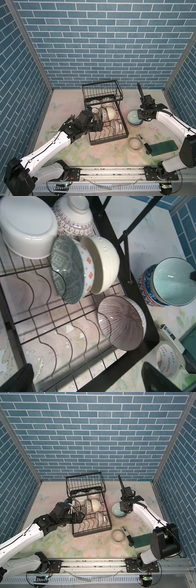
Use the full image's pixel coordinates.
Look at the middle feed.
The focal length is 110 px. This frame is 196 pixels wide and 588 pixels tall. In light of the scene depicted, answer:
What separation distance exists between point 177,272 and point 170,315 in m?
0.180

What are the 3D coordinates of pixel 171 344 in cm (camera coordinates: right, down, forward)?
(20.6, 13.6, 33.3)

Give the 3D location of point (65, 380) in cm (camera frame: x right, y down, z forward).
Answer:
(-6.8, 17.0, 22.0)

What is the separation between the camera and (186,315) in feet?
1.585

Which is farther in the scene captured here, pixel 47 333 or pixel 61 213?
pixel 61 213

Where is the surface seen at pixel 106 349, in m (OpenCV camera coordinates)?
(0.020, 0.132, 0.281)

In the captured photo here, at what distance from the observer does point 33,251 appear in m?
0.218

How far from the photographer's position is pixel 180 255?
597 mm

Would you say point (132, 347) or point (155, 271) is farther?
point (155, 271)

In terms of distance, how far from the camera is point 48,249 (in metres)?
0.231

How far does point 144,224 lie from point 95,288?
0.435m

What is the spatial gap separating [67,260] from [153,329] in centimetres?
25.9

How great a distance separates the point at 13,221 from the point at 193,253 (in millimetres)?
782

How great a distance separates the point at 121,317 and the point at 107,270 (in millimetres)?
125

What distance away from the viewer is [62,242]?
8.53 inches

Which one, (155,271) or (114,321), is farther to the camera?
(155,271)

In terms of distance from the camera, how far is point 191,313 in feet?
1.658

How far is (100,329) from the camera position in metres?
0.287

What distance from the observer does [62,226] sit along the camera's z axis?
26.3 centimetres

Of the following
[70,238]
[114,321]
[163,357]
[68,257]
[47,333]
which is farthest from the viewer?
[163,357]

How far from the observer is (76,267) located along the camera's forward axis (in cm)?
26.1

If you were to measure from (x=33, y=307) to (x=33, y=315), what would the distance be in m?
0.015

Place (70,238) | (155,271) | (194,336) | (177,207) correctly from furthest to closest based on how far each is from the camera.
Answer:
(177,207)
(194,336)
(155,271)
(70,238)
